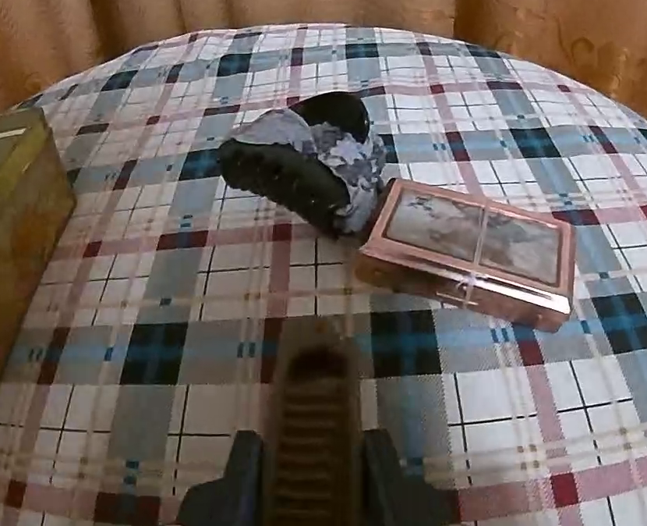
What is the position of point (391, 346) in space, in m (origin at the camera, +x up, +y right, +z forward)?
(-0.026, 0.022, 0.148)

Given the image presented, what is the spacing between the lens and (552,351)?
0.14 meters

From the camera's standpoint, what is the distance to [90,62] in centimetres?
39.3

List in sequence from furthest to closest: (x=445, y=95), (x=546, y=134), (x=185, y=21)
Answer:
(x=185, y=21)
(x=445, y=95)
(x=546, y=134)

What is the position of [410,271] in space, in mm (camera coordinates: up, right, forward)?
(-3, 28, 153)

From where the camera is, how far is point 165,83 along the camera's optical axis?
0.29 m

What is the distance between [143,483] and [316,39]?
0.969 ft

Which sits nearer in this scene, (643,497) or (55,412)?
(643,497)

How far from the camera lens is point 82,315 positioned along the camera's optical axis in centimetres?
16.5

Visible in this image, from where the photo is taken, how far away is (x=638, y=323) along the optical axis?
143 mm

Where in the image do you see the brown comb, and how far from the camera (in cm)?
(312,493), 9.8 cm

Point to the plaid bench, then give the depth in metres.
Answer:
(613,407), 0.124 metres

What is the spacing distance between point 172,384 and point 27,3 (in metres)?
0.49

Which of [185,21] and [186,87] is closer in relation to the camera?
[186,87]

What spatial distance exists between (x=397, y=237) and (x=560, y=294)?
0.06 m

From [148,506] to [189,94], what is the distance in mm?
240

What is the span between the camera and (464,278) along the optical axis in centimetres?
14.7

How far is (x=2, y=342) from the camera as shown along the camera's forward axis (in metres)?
0.15

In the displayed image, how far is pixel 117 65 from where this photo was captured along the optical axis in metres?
0.32
